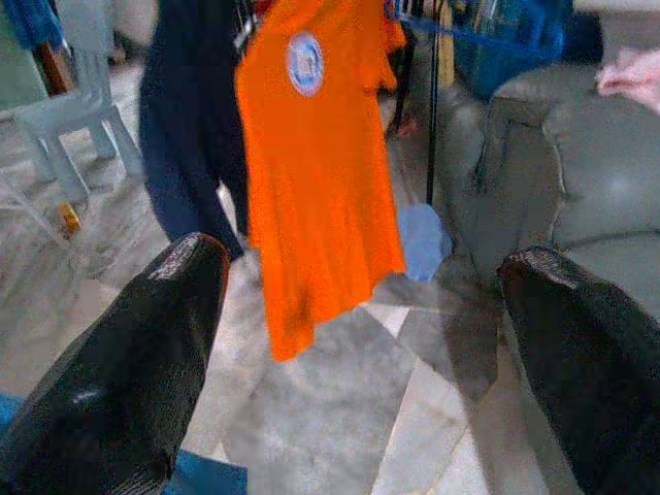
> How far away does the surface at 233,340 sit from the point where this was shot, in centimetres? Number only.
103.5
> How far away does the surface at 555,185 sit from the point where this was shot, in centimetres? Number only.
65.3
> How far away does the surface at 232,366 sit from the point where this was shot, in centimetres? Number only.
98.0
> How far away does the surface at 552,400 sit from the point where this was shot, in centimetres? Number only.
8.2
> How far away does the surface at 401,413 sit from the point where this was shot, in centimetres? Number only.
88.0
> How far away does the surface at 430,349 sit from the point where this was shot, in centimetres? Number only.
99.4
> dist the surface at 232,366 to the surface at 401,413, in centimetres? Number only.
39.7
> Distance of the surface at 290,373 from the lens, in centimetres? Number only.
95.8
